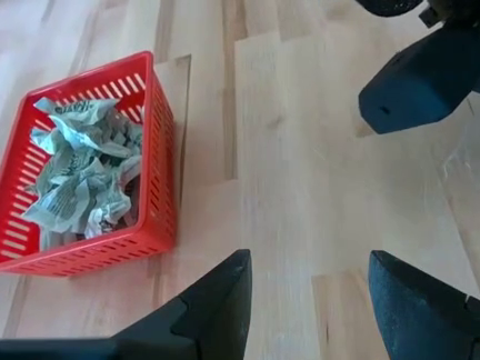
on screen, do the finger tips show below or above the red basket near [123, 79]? below
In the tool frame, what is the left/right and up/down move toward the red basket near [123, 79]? left: 13.0 cm, up: 5.1 cm
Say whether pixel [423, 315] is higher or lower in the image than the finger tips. lower
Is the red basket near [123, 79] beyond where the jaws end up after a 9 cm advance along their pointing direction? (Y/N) Y
